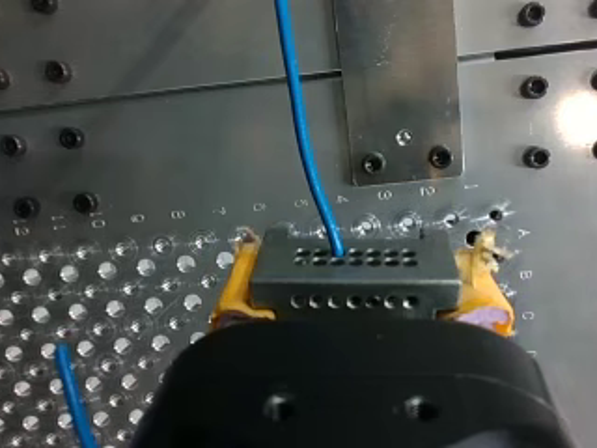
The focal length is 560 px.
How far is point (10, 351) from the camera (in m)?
0.293
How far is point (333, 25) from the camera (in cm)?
24.7
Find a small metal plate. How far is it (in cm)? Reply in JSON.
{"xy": [396, 34], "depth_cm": 24.2}
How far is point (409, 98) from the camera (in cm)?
24.7
